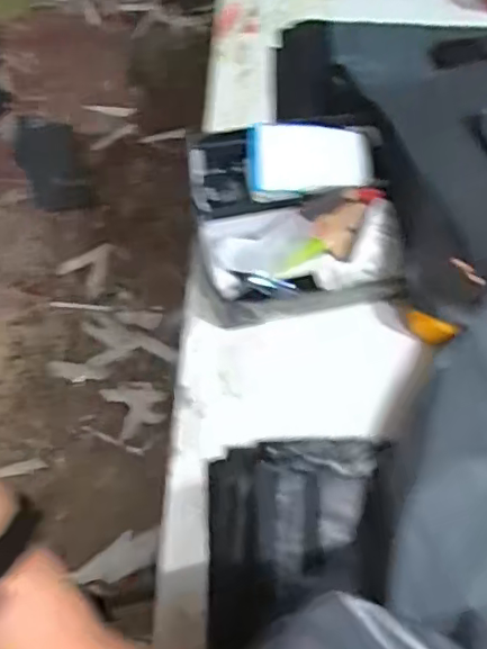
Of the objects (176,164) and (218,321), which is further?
(176,164)

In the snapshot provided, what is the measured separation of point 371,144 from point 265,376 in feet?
0.908

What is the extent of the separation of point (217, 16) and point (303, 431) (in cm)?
53.0

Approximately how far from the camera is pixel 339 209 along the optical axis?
0.639 metres

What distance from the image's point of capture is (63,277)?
164.7cm

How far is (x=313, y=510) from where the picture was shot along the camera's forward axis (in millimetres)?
542

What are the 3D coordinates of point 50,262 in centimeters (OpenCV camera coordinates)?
(-49.6, -16.1, 167.3)

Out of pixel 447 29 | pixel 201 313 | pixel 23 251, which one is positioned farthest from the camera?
pixel 23 251

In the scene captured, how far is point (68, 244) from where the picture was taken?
5.580 ft

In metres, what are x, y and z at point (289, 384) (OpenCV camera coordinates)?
(0.043, 0.054, 0.602)

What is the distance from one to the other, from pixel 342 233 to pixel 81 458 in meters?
1.035

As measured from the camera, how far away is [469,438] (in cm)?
55.6

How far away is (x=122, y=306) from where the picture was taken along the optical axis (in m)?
1.582

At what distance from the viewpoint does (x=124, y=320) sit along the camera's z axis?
61.78 inches

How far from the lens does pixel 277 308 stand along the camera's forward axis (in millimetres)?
605

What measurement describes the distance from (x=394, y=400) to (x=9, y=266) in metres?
1.352

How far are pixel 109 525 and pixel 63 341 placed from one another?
0.425 m

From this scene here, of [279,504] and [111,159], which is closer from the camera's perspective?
[279,504]

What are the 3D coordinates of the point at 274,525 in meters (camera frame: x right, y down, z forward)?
(0.026, 0.161, 0.538)

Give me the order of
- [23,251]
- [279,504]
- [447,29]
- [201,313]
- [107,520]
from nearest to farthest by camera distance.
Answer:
1. [279,504]
2. [201,313]
3. [447,29]
4. [107,520]
5. [23,251]

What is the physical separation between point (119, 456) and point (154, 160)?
2.653 feet

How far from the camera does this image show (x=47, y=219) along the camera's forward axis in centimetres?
177.0

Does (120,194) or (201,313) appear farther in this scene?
(120,194)
